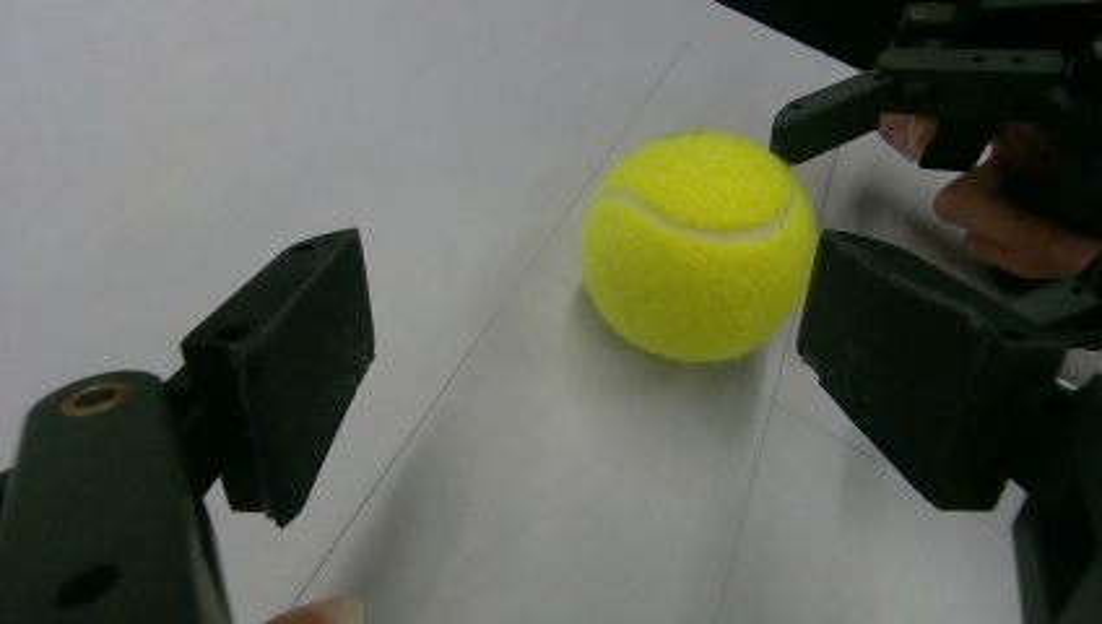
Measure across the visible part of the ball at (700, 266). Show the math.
True size ≈ 6.2 cm
Endpoints: (700, 131), (700, 360)
Size in the image = 360 - 131 = 229 px
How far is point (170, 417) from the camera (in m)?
0.063
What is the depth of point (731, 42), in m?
0.317
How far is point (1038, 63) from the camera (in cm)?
16.9
